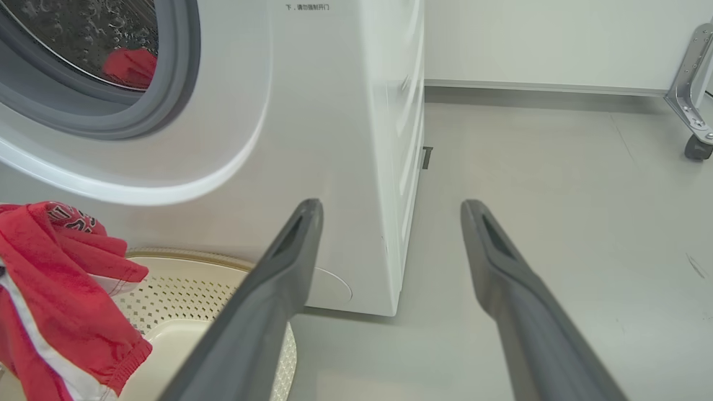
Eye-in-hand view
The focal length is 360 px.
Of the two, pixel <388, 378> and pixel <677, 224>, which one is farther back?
pixel <677, 224>
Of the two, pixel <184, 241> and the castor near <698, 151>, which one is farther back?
the castor near <698, 151>
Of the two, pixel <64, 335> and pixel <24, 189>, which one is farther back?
pixel <24, 189>
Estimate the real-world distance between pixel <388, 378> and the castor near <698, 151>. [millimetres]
roughly 782 mm
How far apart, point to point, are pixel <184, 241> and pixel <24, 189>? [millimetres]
roughly 203 mm
